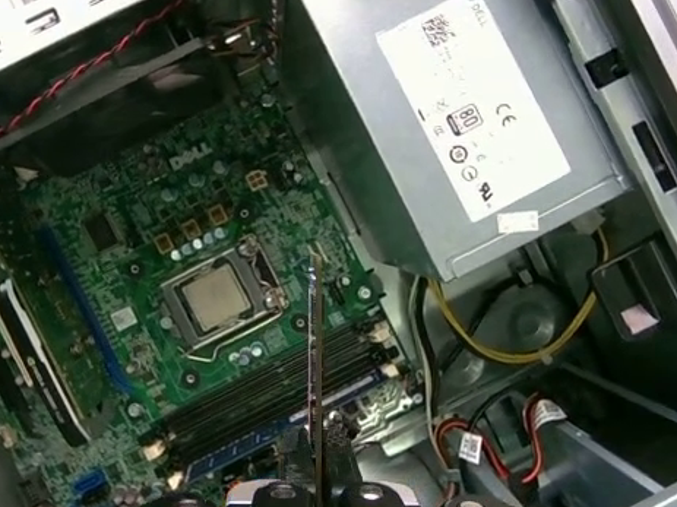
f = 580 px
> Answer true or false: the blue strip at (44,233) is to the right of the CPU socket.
false
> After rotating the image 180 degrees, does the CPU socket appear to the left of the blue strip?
yes
